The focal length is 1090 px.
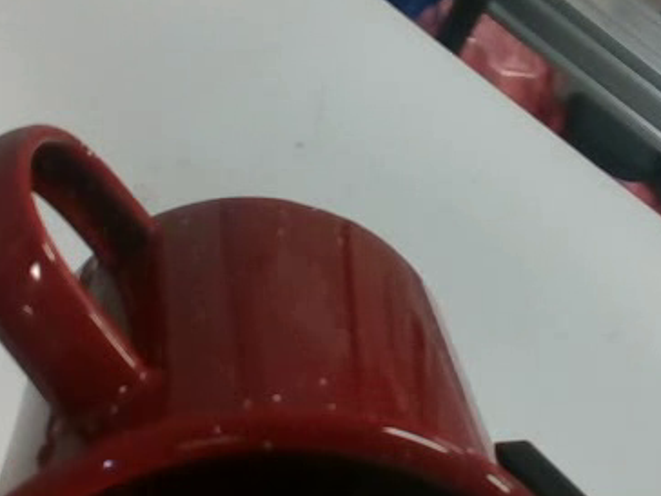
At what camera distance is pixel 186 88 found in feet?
2.14

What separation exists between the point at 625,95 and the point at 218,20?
1.219ft

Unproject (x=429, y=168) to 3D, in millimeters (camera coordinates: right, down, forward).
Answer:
(60, -49, 672)

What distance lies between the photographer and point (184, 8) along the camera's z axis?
0.69 metres

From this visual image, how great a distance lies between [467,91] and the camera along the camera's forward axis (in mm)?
714

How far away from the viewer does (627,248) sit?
26.84 inches

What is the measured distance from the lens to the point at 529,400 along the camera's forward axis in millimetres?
604

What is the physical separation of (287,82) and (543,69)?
0.41 metres

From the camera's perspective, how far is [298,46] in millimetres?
694

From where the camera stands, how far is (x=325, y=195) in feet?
2.10

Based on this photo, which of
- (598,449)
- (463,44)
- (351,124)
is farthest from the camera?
(463,44)

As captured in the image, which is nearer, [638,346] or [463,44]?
[638,346]

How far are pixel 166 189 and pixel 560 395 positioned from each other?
248 millimetres

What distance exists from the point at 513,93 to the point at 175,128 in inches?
18.50

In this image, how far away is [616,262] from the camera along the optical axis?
0.67 m

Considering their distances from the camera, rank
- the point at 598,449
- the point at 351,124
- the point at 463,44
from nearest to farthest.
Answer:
the point at 598,449 < the point at 351,124 < the point at 463,44

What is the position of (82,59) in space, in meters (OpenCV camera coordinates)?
(-0.143, -0.109, 0.643)

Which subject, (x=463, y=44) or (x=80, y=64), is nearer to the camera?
(x=80, y=64)

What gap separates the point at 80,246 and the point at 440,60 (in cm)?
27.6

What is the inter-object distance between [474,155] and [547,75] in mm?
348

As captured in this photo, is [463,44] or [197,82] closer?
[197,82]

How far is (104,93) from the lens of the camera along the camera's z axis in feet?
2.08

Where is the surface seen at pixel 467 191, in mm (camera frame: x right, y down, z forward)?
(84, -34, 671)
